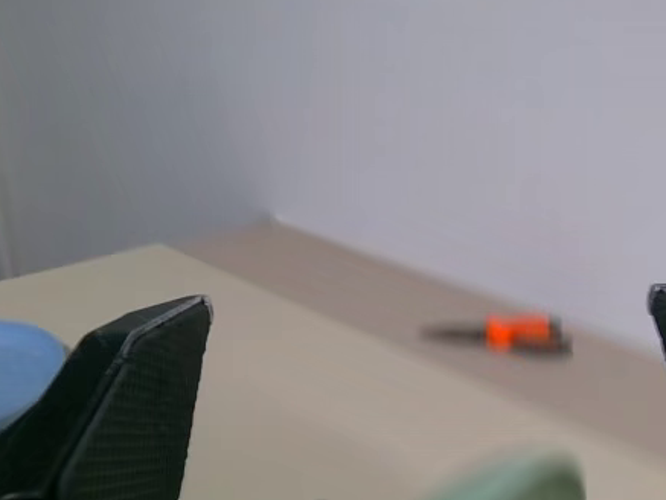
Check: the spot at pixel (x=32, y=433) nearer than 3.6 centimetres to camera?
No
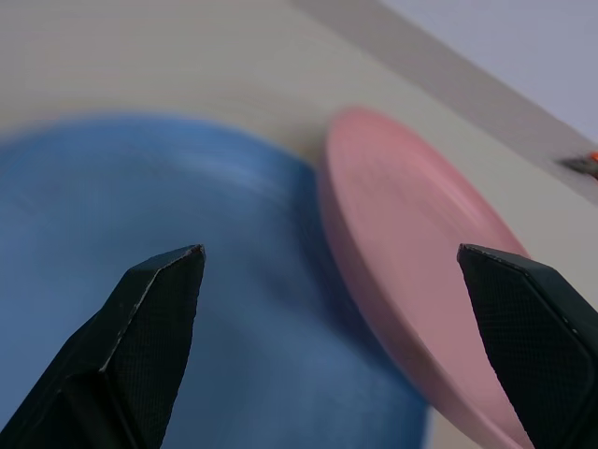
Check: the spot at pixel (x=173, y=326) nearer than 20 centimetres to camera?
Yes
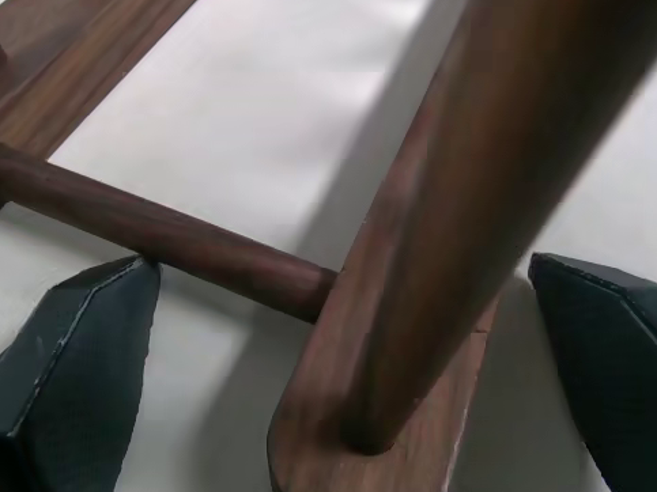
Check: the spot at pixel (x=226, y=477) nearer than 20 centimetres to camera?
Yes
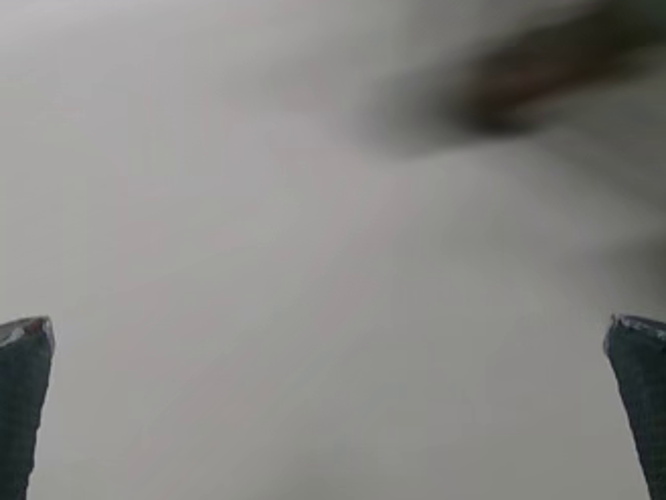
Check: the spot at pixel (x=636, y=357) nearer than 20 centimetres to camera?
Yes
